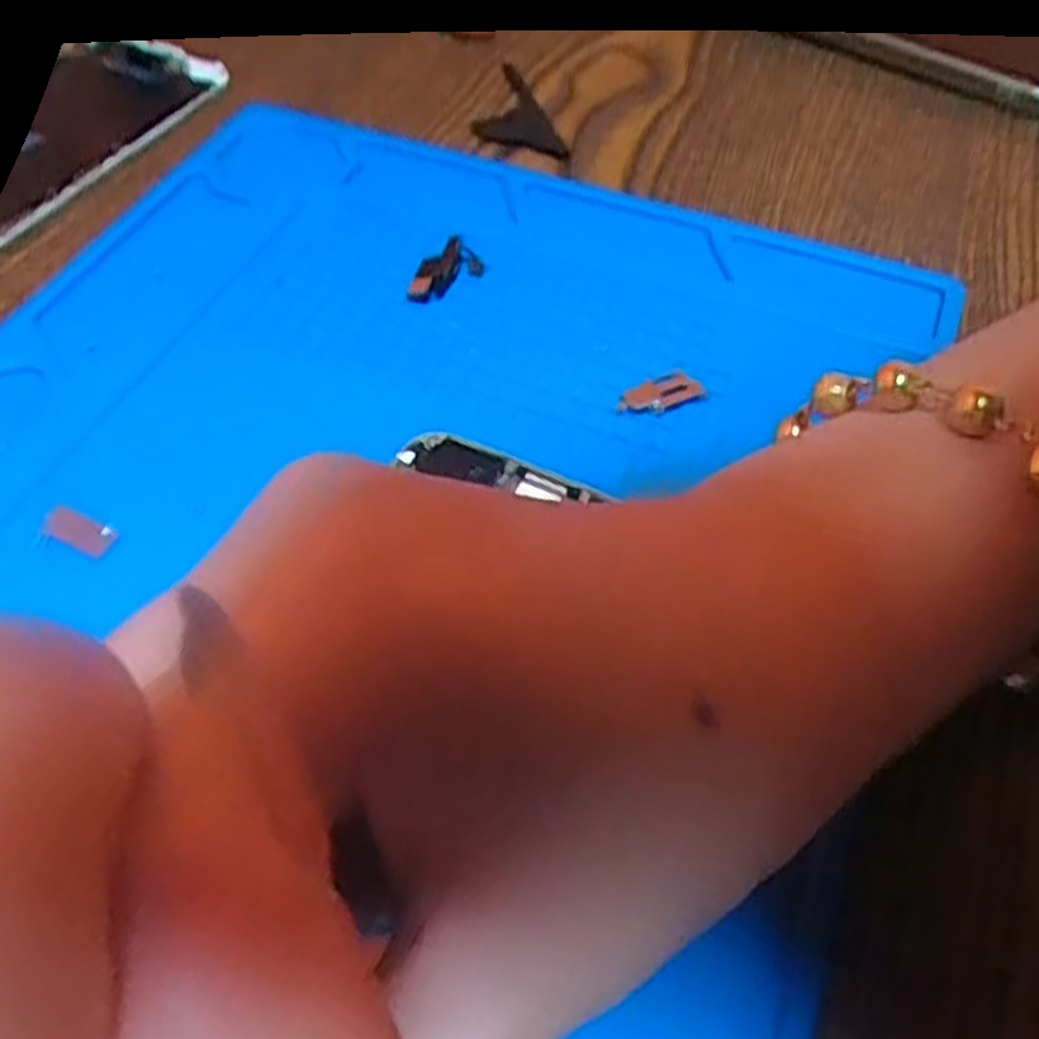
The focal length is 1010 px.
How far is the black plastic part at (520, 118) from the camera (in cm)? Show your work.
Opposite edges: (483, 117), (566, 161)
Physical size: about 3.1 cm
Size in the image = sqrt((566 - 483)^2 + (161 - 117)^2) = 94 px
Distance from the camera = focal length * physical size / size in the image = 1010 * 3.1 / 94 = 33.3 cm
